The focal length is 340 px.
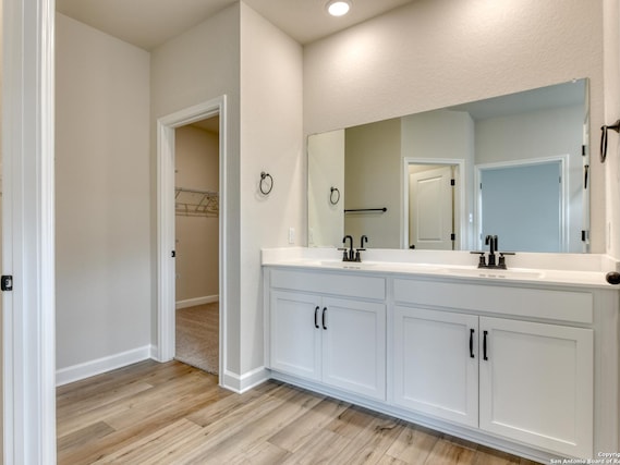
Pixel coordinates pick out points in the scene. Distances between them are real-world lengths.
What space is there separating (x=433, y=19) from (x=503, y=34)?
0.48 metres

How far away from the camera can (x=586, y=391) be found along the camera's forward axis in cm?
153

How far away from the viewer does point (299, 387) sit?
8.04 feet

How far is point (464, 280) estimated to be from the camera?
181 cm

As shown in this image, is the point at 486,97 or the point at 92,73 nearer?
the point at 486,97

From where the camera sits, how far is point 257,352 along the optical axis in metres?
2.51

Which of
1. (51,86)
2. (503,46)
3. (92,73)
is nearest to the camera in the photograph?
(51,86)

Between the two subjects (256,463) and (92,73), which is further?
(92,73)

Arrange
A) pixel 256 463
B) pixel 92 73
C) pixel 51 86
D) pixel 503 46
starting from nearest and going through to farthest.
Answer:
pixel 51 86
pixel 256 463
pixel 503 46
pixel 92 73

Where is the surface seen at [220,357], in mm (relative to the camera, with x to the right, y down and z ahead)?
(-655, 913, 2485)

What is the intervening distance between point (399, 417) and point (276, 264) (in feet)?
4.06

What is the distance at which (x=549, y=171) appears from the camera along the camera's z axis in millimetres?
2046

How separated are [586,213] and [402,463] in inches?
63.4

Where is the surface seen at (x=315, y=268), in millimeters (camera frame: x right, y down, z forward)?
(33, 239, 2299)

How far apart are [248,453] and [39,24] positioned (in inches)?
81.6

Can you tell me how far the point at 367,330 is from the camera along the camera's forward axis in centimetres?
211

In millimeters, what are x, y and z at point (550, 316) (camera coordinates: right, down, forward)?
(1080, 378, 1600)

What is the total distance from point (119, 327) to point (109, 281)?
40 cm

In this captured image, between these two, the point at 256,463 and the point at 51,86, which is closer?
the point at 51,86

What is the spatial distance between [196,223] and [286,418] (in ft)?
11.8

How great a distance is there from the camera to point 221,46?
2.49m

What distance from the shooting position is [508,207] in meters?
2.15

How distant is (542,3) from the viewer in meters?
2.01
